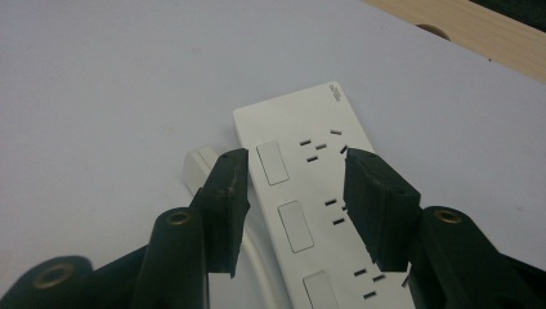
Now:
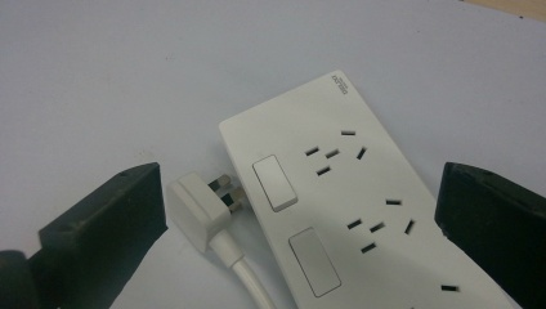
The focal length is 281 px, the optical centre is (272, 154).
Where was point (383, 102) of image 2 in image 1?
[368, 112]
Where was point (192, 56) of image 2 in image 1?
[215, 51]
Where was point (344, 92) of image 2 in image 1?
[337, 99]
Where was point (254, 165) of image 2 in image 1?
[258, 147]
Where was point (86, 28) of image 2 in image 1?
[125, 14]
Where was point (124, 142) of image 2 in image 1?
[149, 115]
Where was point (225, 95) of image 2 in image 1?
[239, 89]
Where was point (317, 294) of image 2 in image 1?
[294, 250]
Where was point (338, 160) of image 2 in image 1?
[324, 152]
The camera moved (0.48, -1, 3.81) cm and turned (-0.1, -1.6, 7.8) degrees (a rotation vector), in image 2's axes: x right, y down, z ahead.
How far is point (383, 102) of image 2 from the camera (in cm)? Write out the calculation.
In image 1: (368, 112)
Lens distortion: small
Corrected for the turn = (368, 112) rotated by (0.1, 1.6, -7.8) degrees = (370, 98)
Parallax in x = 370 - 383 = -13 px
Pixels from centre = 370 - 272 = 98 px
Depth = (focal length × move right - pixels from centre × move ahead) / parallax = (281 × 0.48 - 98 × 3.81) / (-13) = (134.88 - 373.38) / (-13) = -238.5 / (-13) = 18.3 cm
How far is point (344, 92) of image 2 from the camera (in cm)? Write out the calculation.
In image 1: (337, 99)
Lens distortion: small
Corrected for the turn = (337, 99) rotated by (0.1, 1.6, -7.8) degrees = (337, 89)
Parallax in x = 337 - 344 = -7 px, too small to triangulate
Depth by eye ≈ 16.6 cm
